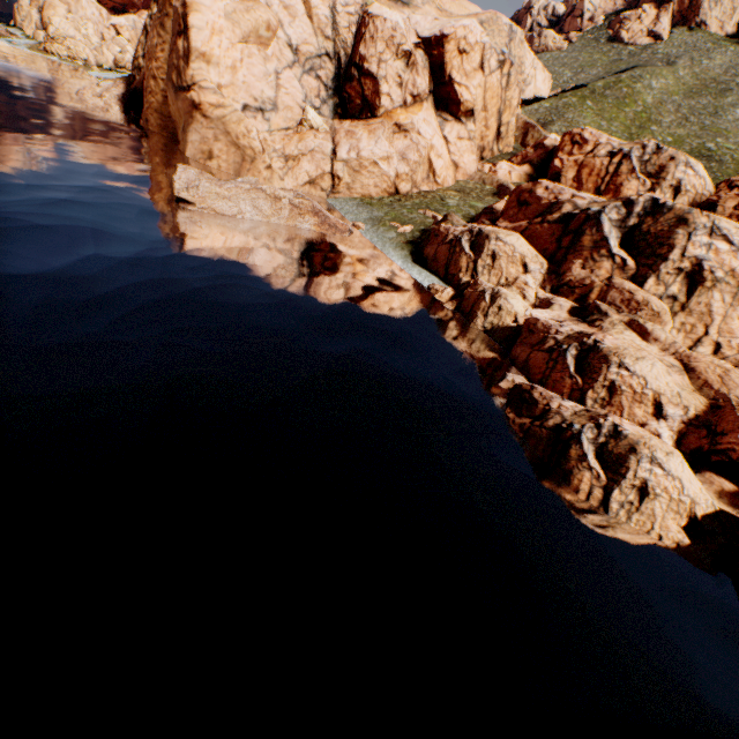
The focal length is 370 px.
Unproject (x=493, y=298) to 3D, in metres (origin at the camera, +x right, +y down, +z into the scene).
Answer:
(7.30, -4.17, 21.72)

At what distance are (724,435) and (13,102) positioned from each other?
5527 cm

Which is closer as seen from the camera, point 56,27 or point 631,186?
point 631,186

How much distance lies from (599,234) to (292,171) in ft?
97.1

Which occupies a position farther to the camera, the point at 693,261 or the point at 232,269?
the point at 693,261

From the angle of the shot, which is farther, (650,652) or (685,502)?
(685,502)

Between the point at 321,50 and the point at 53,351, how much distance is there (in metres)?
48.0

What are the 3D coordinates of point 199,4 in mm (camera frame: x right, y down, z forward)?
(-15297, -32825, 33188)

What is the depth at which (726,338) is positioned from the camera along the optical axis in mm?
20359

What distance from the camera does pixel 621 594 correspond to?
977 centimetres

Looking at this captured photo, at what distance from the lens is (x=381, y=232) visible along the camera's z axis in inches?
1254

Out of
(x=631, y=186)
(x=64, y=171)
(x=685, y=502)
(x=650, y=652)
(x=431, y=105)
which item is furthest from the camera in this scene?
(x=431, y=105)

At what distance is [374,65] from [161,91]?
75.4ft

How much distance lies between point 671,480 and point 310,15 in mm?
53347

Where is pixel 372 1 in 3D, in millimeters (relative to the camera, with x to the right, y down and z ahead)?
(335, -42705, 42906)

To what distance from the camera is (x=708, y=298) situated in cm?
2028

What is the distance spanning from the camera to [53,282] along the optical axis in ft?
43.8

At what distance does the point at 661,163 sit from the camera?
40.7m

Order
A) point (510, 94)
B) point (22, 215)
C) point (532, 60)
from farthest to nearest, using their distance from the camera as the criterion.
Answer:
1. point (532, 60)
2. point (510, 94)
3. point (22, 215)

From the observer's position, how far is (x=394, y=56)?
136ft

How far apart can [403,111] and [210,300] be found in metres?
40.3

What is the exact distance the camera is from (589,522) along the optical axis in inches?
456

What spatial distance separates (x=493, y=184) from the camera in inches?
1790
